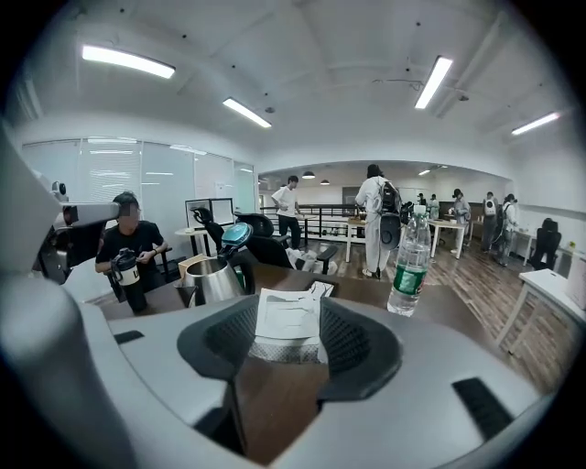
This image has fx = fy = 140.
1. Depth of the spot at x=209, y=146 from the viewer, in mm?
Roughly 2655 millimeters from the viewpoint.
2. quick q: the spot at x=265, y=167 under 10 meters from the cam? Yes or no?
Yes
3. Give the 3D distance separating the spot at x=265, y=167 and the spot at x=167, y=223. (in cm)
Roughly 318.3 centimeters in a straight line.
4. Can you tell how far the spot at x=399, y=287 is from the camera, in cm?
The camera is 30.9 centimeters from the spot at x=399, y=287.
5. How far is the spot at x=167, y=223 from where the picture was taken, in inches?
81.5 inches from the camera.
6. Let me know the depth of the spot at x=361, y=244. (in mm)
Estimated at 3548 millimeters.
